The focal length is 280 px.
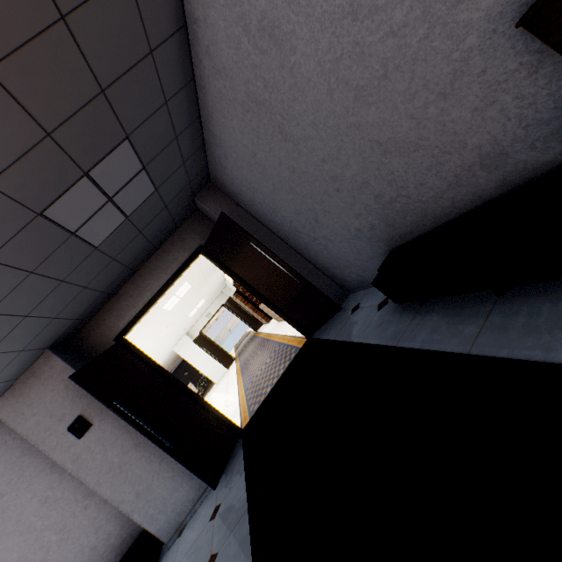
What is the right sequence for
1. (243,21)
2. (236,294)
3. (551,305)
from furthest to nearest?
(236,294)
(243,21)
(551,305)

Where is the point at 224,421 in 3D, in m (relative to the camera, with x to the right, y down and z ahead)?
(-0.91, 2.24, 4.49)

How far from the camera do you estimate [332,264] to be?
14.1ft

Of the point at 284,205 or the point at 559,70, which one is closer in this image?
the point at 559,70

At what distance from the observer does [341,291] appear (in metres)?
4.77

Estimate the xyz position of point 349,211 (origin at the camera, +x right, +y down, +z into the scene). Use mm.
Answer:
(714, -723, 2912)

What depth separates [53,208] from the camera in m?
2.39

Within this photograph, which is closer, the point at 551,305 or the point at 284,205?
the point at 551,305

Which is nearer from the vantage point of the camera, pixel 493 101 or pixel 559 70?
pixel 559 70

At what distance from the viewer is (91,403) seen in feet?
12.8

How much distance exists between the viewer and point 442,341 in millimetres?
1920

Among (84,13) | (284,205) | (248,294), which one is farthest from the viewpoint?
(248,294)

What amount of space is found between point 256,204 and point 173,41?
2182mm

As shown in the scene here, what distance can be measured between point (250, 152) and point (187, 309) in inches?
341

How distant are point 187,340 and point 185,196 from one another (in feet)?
39.9

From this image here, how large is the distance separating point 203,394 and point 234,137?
59.8ft

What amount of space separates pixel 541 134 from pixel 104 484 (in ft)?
18.2

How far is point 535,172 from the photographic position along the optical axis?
5.08ft

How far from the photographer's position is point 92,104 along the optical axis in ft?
6.79

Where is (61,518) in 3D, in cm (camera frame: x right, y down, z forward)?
(-308, 333, 394)

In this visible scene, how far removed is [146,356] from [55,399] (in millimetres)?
1206

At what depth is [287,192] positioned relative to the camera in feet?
11.2

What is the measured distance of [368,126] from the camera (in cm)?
198
